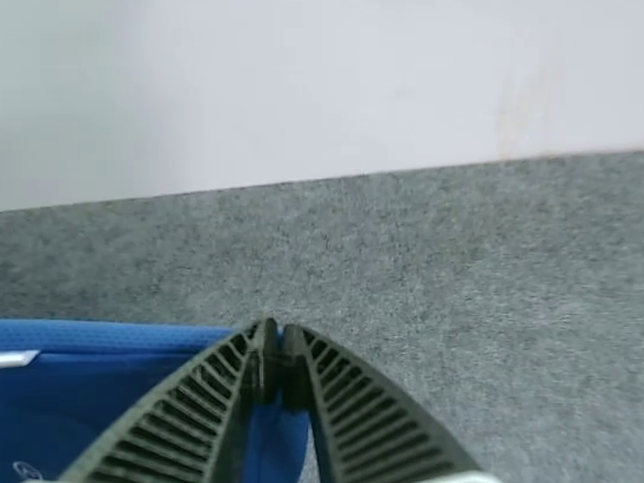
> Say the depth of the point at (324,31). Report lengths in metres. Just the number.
0.38
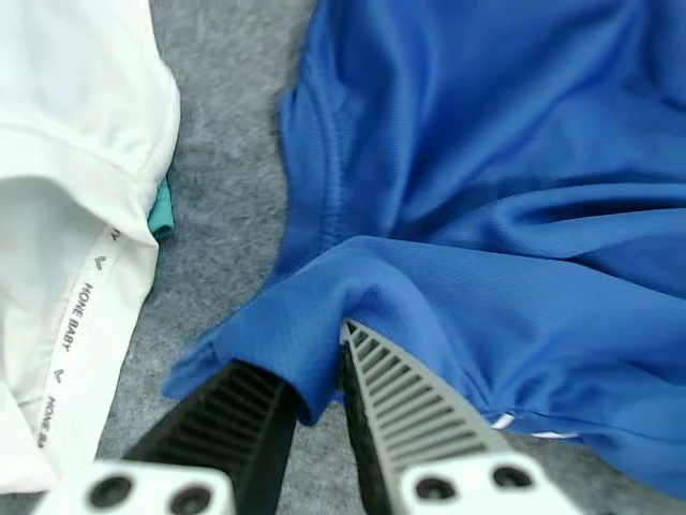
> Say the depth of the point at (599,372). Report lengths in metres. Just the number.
0.18
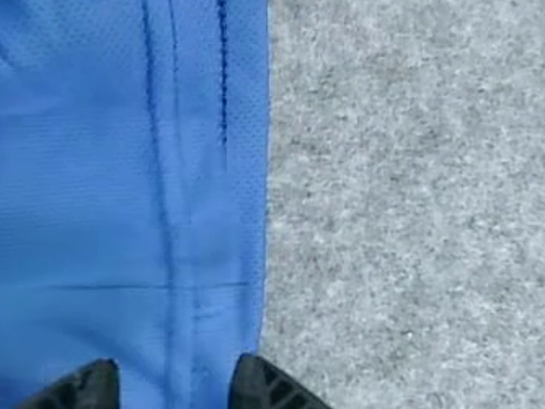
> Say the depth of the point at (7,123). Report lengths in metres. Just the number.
0.16
